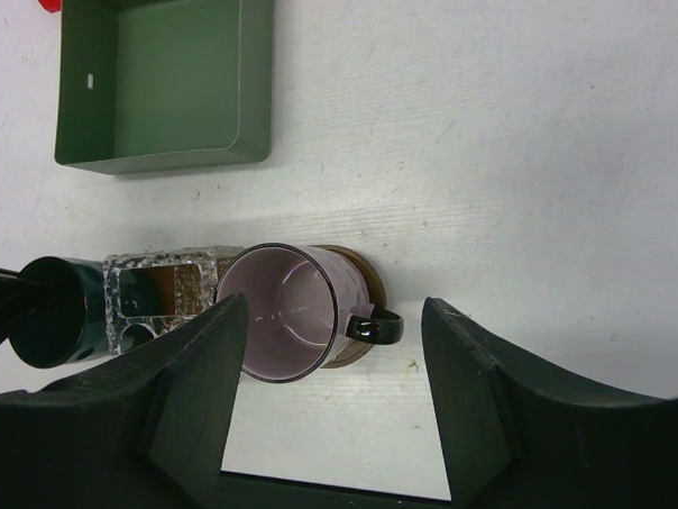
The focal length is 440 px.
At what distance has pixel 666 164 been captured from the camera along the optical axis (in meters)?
0.31

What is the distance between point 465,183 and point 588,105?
4.15 inches

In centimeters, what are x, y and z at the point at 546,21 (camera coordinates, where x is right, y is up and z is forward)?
(16.1, 18.1, 33.7)

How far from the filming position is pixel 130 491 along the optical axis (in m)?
0.07

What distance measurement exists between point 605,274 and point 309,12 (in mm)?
337

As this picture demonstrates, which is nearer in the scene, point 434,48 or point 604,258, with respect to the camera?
point 604,258

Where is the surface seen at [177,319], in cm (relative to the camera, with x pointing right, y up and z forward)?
(-11.4, -4.6, 31.2)

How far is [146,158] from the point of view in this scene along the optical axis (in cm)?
39.9

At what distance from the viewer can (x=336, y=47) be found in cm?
39.5

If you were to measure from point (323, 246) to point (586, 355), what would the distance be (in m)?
0.22

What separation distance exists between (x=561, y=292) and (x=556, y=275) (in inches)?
0.51

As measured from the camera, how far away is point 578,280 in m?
0.32

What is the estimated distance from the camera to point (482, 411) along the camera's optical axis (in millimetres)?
89

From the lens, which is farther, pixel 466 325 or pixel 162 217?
pixel 162 217

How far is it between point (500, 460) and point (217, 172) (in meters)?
0.40

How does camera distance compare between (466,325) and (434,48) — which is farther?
(434,48)

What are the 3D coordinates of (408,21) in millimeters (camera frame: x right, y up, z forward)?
(59, 199, 374)

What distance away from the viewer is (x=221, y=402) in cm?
12.2

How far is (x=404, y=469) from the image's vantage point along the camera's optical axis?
36.4 centimetres

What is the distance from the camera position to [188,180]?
44.4 cm

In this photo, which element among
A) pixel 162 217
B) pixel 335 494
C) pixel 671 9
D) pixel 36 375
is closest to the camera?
pixel 671 9

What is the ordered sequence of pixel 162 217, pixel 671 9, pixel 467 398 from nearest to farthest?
pixel 467 398 → pixel 671 9 → pixel 162 217

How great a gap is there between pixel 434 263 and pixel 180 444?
0.961ft
